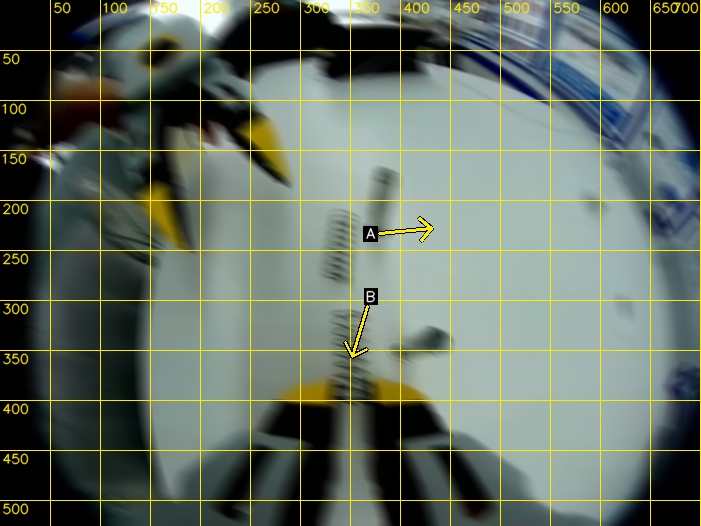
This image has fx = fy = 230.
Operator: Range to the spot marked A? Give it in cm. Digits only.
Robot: 18.4
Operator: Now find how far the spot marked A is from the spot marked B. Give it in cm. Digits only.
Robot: 12.0
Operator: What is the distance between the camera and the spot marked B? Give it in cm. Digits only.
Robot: 14.3
